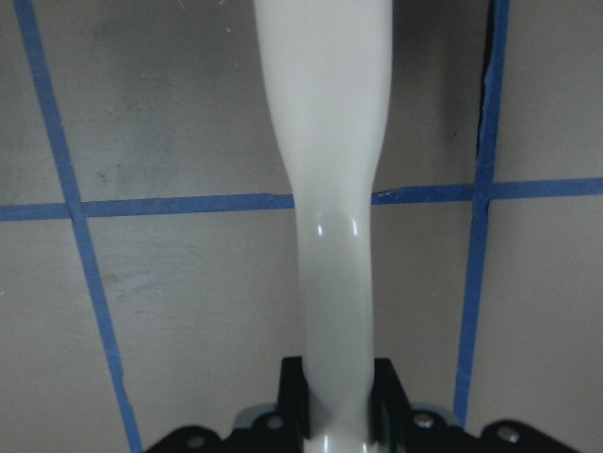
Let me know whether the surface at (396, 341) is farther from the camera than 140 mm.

yes

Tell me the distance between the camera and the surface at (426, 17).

I'd say 213 mm.

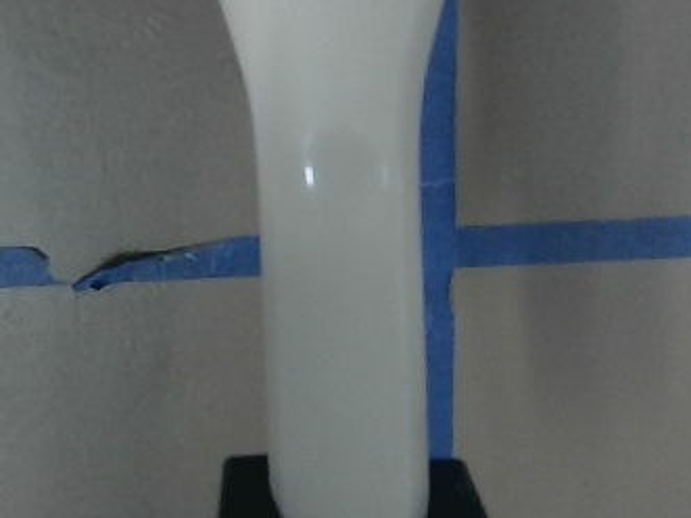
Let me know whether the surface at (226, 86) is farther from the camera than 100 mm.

yes

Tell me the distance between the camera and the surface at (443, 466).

I'd say 158 mm.

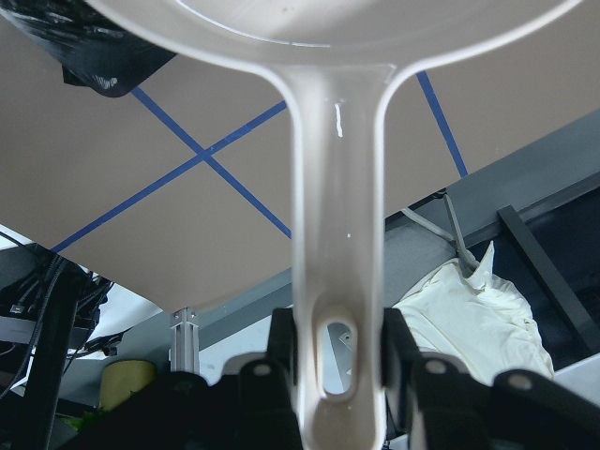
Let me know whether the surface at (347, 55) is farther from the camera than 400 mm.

no

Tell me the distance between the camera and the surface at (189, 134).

I'd say 445 mm.

